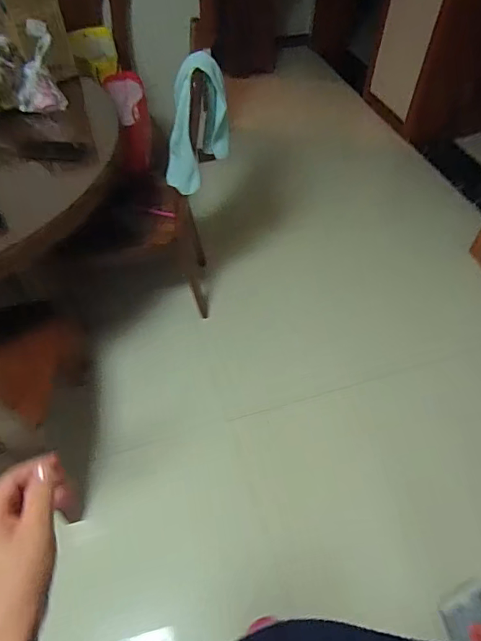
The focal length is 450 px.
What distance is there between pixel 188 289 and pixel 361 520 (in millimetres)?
1084

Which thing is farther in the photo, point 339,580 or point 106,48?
point 106,48

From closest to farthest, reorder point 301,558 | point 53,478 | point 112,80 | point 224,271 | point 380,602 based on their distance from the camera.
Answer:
1. point 53,478
2. point 380,602
3. point 301,558
4. point 112,80
5. point 224,271

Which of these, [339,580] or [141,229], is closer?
[339,580]

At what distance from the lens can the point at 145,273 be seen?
6.013ft

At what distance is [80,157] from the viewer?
1685 mm

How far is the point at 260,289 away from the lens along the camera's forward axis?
7.088 feet

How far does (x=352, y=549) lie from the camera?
1444mm

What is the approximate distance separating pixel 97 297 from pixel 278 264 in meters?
0.909

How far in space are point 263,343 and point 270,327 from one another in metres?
0.091

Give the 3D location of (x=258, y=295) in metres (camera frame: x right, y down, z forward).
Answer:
(0.087, -0.119, 2.144)

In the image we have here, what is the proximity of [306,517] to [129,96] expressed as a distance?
67.71 inches

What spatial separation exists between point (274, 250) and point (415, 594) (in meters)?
1.511

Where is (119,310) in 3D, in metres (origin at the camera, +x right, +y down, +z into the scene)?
(-0.491, -0.039, 1.826)

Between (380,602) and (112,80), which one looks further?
(112,80)

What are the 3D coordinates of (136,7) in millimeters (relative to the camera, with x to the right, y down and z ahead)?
(-469, -1414, 2034)

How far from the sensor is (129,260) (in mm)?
1782

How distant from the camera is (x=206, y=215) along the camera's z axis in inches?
83.59

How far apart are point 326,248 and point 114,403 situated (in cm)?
129.7

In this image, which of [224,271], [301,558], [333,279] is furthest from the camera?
[333,279]

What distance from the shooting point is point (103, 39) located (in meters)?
1.869

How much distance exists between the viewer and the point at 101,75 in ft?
5.645

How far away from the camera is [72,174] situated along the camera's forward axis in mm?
1677
